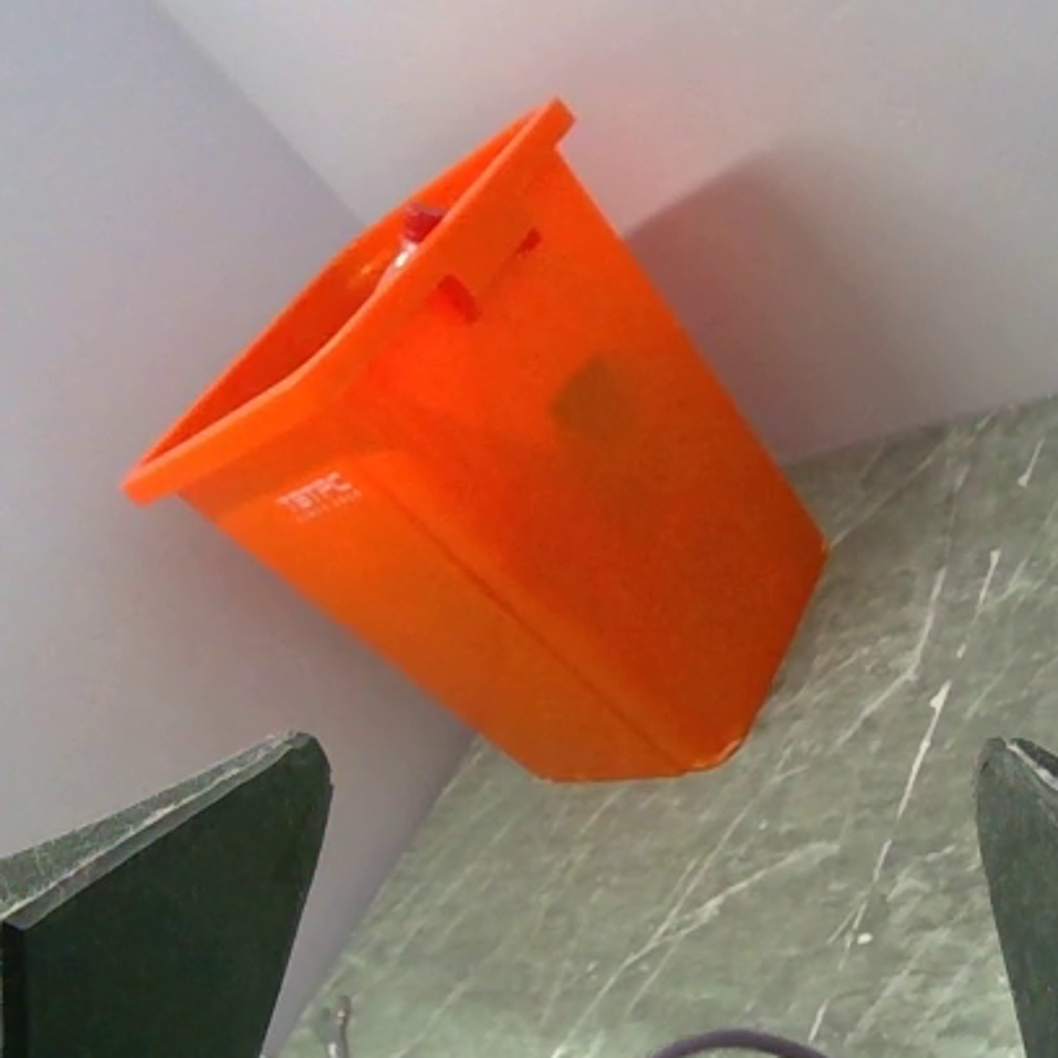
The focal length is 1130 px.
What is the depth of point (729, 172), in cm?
83.3
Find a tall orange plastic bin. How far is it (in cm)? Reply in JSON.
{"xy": [469, 448], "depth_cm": 64.6}
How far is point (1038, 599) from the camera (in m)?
0.70
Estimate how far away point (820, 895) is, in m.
0.65
